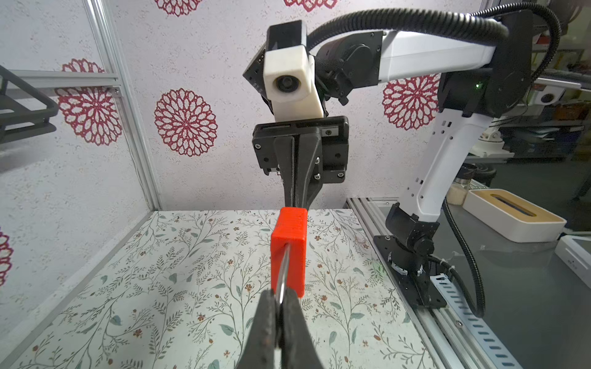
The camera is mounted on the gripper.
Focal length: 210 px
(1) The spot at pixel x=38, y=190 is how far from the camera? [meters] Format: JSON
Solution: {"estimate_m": 0.438}
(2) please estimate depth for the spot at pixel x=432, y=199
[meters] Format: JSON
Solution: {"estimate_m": 0.393}
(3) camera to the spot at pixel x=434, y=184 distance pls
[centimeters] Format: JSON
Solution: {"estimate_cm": 38.2}
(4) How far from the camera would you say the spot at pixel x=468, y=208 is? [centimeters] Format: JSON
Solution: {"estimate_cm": 68.9}
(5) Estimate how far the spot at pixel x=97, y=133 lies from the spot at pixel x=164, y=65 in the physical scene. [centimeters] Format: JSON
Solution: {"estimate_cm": 26.3}
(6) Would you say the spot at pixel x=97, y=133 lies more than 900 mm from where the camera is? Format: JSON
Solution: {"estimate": false}
